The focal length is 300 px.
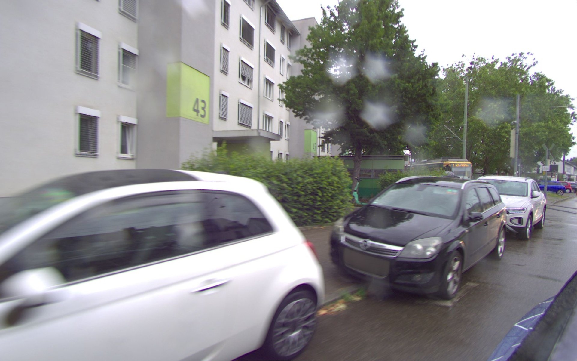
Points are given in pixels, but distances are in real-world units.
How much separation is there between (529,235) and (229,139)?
456 inches

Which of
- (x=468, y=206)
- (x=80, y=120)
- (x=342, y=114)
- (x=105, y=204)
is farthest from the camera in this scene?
(x=342, y=114)

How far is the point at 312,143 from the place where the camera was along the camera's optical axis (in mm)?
27298

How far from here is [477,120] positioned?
32.4 meters

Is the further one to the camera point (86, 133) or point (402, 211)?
point (86, 133)

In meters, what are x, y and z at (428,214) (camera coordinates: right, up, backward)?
(2.03, -0.51, -4.18)

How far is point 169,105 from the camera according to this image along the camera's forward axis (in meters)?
11.5

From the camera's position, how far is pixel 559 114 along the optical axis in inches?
1305

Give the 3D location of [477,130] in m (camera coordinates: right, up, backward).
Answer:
(21.28, 4.94, -32.99)

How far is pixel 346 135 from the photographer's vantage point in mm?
13717

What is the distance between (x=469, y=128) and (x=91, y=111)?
36503 millimetres

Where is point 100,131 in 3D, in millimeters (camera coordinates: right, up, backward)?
(-6574, 1552, -10673)

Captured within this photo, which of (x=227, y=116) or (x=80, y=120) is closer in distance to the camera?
(x=80, y=120)

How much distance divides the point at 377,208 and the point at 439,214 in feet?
2.84

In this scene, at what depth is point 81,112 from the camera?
9.88 meters

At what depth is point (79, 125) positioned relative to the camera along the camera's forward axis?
1032 centimetres

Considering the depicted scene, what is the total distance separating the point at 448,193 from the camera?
4.85 meters

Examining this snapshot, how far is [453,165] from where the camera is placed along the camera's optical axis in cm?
2817

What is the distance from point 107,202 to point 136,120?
11.7 m

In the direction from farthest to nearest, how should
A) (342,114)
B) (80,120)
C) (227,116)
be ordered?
(227,116) > (342,114) > (80,120)

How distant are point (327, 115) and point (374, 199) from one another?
777cm

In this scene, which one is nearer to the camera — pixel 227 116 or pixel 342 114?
pixel 342 114

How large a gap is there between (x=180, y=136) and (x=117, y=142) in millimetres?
2410
